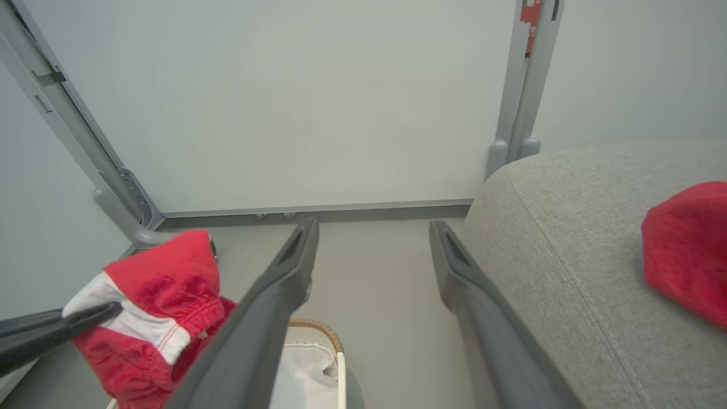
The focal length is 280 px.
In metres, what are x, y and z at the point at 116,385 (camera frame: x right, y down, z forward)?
(-0.184, 0.137, 0.199)

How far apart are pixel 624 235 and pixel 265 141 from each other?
0.650 m

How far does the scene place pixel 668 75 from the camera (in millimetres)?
510

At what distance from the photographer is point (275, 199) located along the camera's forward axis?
2.512ft

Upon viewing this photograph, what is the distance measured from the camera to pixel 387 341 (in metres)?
0.524

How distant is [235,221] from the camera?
883mm

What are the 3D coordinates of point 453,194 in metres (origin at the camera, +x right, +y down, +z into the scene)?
(0.233, -0.023, 0.713)

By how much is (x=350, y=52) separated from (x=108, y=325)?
1.755ft

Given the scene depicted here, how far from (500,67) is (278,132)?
48.7cm

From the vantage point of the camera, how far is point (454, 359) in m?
0.484

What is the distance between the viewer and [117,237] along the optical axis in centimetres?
67.5

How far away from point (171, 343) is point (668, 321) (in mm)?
346

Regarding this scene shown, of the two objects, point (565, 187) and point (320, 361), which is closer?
point (565, 187)

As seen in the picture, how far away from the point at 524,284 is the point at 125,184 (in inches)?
37.22

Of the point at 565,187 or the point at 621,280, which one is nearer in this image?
the point at 621,280

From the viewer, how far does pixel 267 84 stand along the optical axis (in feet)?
1.907

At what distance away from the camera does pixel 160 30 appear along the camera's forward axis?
530 millimetres

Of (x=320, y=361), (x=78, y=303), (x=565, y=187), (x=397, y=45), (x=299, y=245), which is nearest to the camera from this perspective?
(x=299, y=245)

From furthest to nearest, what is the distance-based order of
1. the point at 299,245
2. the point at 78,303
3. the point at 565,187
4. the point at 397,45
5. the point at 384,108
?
1. the point at 384,108
2. the point at 397,45
3. the point at 565,187
4. the point at 78,303
5. the point at 299,245

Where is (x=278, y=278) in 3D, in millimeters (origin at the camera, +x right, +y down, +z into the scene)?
(-24, 22, 81)

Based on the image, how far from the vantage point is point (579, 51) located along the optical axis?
0.507 meters

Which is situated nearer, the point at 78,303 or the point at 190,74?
the point at 78,303

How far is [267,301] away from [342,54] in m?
0.562
